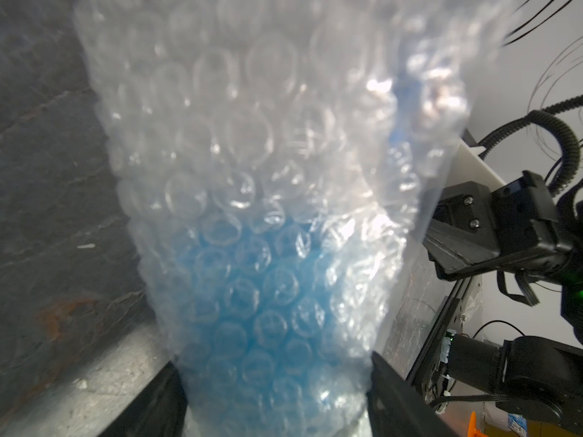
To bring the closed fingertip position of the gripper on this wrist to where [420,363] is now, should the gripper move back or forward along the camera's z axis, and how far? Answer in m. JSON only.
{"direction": "forward", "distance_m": 0.260}

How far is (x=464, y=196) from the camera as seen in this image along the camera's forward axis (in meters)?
0.220

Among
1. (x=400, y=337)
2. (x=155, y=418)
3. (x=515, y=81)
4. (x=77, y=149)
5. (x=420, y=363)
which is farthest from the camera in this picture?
(x=515, y=81)

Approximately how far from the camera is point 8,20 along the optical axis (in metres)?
0.076

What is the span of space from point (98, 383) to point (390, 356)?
28.9cm

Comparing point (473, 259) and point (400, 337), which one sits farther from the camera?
point (400, 337)

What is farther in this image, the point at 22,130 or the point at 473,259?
the point at 473,259

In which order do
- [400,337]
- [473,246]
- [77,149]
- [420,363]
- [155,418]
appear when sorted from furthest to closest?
[420,363] > [400,337] > [473,246] > [77,149] > [155,418]

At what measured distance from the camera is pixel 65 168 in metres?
0.087

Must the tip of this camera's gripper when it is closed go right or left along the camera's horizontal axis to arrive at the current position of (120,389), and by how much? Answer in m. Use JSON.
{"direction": "left", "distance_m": 0.069}

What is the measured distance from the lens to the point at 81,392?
92mm

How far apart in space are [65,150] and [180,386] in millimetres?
93

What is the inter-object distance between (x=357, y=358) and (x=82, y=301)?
0.105 meters

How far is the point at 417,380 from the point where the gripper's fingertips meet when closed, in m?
0.334

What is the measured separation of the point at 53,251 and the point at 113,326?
0.038 metres

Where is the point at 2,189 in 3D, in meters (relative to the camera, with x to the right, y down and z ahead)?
(-0.098, -0.009, 0.076)

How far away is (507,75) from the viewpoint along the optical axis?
0.478 metres

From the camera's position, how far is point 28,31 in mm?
80

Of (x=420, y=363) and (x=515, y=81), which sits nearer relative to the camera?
(x=420, y=363)

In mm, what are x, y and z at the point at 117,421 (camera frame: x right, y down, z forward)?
(-44, 48, 59)

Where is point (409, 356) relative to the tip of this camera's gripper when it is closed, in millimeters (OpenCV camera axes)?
(160, 118, 237)

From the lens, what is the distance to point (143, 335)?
0.353 feet

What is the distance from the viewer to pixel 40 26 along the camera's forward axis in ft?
0.268

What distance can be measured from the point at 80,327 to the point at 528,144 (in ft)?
2.229

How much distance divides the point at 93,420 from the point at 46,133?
0.109m

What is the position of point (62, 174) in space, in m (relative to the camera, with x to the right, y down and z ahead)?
(-0.087, -0.016, 0.087)

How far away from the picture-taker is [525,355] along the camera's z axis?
0.330 m
